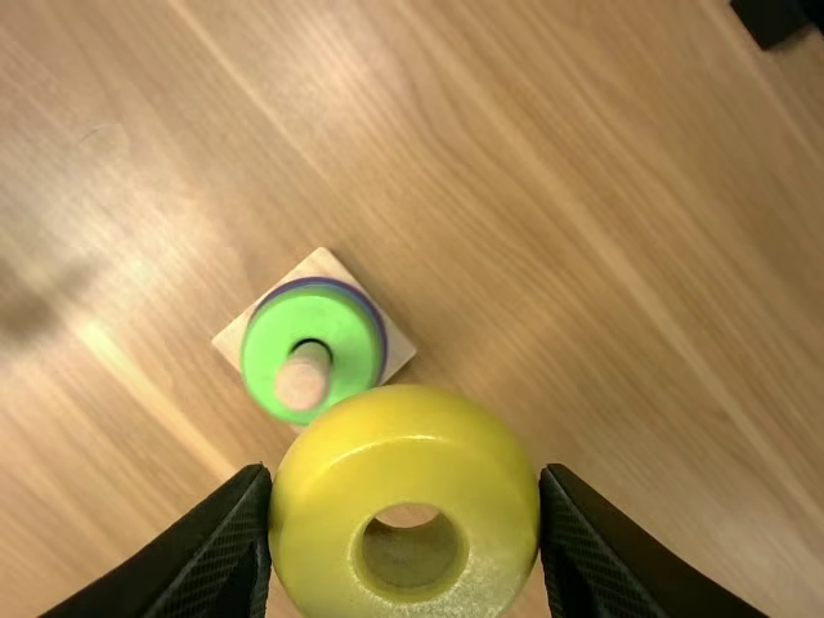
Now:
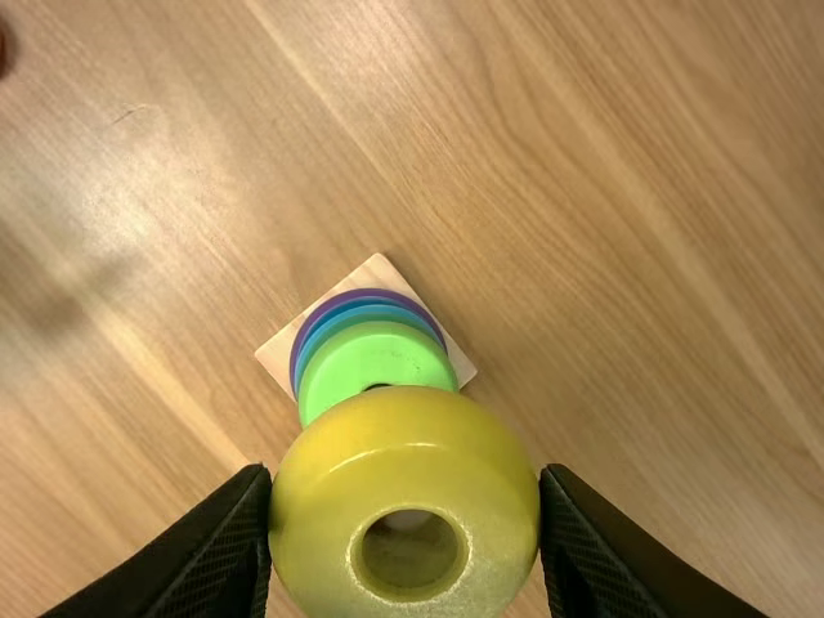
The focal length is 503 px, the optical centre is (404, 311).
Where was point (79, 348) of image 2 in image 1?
[48, 345]
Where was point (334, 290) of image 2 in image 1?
[282, 280]
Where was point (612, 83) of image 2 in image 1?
[526, 93]
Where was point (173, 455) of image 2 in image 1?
[139, 441]
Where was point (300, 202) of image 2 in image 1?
[251, 206]
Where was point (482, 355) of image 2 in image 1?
[421, 337]
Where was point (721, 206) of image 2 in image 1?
[631, 197]
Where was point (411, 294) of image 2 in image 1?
[352, 282]
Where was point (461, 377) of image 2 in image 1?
[402, 356]
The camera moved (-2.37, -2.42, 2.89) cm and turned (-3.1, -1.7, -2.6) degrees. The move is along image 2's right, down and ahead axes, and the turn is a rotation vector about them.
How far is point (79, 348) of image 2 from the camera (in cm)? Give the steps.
Match in image 1: (48, 345)
Lens distortion: small
Without the rotation = (48, 345) rotated by (3.1, 1.7, 2.6) degrees = (70, 302)
Shift in y = 302 - 348 = -46 px
Pixels from centre = 302 - 311 = -9 px
Depth = (focal length · move down - pixels from centre · move ahead) / shift = (503 · (-2.42) - (-9) · 2.89) / (-46) = (-1217.26 - (-26.01)) / (-46) = -1191.25 / (-46) = 25.9 cm
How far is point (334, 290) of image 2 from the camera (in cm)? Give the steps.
Match in image 1: (282, 280)
Lens distortion: small
Without the rotation = (282, 280) rotated by (3.1, 1.7, 2.6) degrees = (299, 248)
Shift in y = 248 - 290 = -42 px
Pixels from centre = 248 - 311 = -63 px
Depth = (focal length · move down - pixels from centre · move ahead) / shift = (503 · (-2.42) - (-63) · 2.89) / (-42) = (-1217.26 - (-182.07)) / (-42) = -1035.19 / (-42) = 24.6 cm
